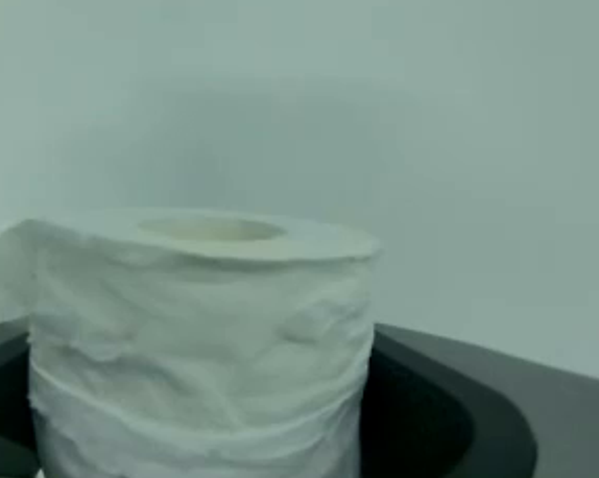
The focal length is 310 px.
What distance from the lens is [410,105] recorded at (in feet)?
0.986

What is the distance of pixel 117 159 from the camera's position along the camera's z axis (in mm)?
269

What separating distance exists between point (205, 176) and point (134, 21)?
199mm

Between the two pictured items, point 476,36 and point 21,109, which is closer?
point 21,109

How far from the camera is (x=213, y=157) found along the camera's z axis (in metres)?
0.281

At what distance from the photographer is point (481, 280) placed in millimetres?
323

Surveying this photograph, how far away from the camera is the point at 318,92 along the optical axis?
28.8cm

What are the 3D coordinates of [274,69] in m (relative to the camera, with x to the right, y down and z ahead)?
(-0.018, -0.164, 0.282)

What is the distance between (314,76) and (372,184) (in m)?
0.119

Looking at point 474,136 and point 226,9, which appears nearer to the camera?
point 226,9

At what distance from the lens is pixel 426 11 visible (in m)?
0.298

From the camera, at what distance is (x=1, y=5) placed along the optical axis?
0.229 metres

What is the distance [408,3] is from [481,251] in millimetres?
270

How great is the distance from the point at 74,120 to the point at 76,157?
0.143 ft

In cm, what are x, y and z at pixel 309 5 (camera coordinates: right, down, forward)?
(2.4, -24.1, 28.1)

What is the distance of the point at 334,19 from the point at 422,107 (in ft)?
0.416

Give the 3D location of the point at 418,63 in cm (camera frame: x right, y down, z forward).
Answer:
(13.2, -17.2, 29.9)

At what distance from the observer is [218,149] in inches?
11.06

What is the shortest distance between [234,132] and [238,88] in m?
0.045

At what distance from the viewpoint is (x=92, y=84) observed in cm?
25.8

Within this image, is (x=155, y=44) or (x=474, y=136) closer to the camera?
(x=155, y=44)
